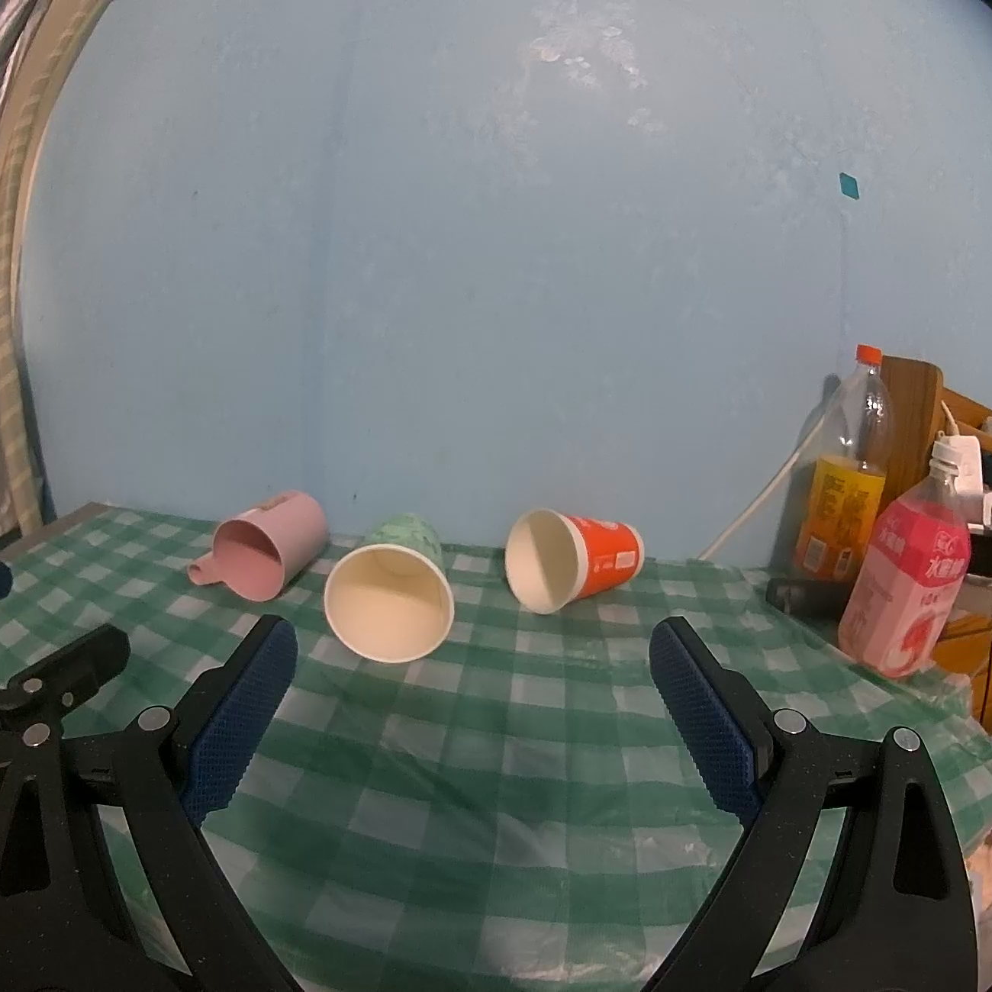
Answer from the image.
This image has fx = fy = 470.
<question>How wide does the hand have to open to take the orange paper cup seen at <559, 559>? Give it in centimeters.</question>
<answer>Something like 7.3 centimeters.</answer>
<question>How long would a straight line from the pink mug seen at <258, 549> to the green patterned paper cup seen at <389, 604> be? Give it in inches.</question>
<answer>Roughly 5.4 inches.</answer>
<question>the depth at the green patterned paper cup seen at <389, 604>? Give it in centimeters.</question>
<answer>Roughly 34.7 centimeters from the viewpoint.</answer>
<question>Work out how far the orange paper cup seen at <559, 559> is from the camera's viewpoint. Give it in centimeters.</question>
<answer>I'd estimate 38.7 centimeters.</answer>
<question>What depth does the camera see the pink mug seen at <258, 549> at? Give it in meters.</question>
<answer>Approximately 0.386 meters.</answer>
